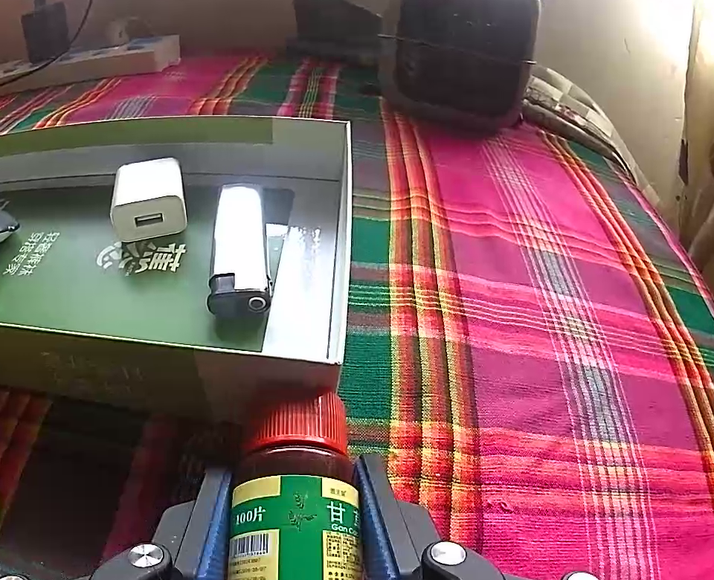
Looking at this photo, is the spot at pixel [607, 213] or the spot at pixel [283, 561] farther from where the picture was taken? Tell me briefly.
The spot at pixel [607, 213], by depth.
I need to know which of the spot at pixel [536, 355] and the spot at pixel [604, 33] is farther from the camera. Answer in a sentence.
I'd go with the spot at pixel [604, 33].
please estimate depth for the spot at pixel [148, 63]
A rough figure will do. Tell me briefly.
Roughly 39 cm from the viewpoint.
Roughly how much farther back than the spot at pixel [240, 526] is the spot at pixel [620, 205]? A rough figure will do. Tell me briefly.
Estimated 21 cm.
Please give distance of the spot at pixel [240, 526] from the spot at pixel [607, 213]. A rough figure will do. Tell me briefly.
30 cm or so.
